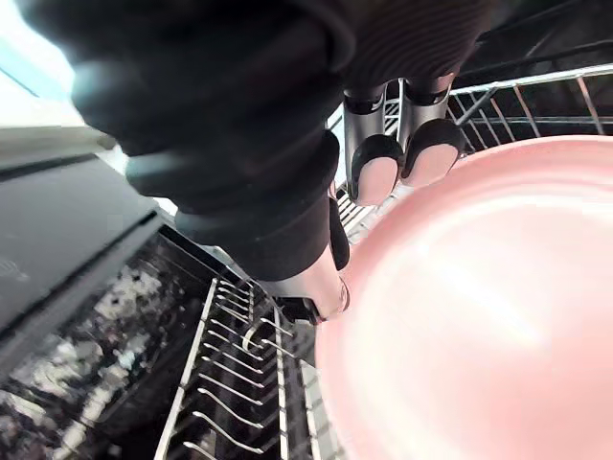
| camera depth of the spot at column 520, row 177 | 148mm. |
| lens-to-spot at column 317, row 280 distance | 90mm. |
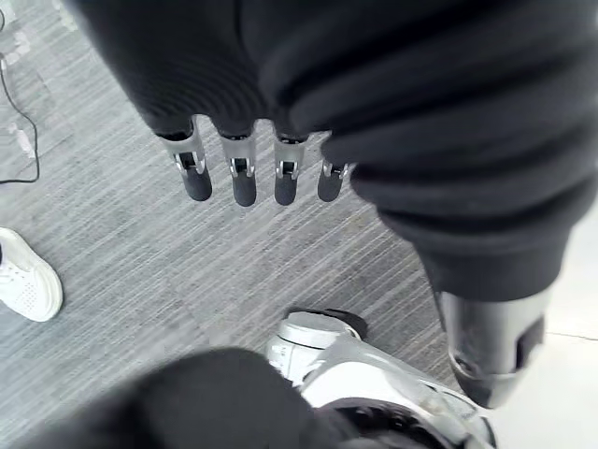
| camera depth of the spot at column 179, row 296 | 604mm. |
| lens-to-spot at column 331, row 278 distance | 604mm. |
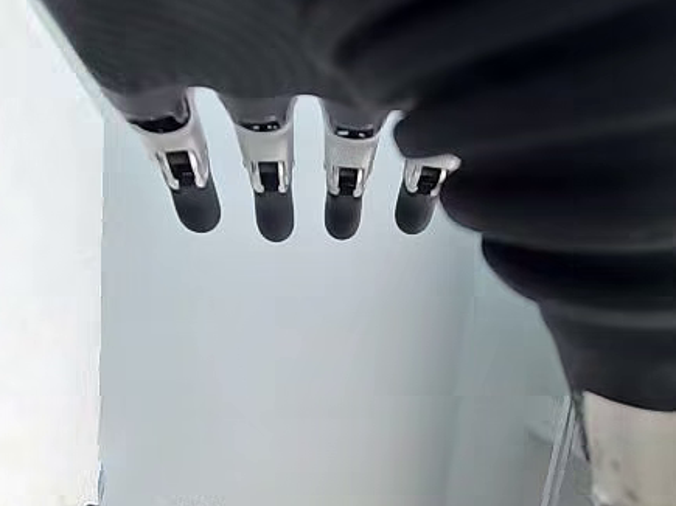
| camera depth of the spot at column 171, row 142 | 123mm. |
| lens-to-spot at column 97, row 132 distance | 757mm. |
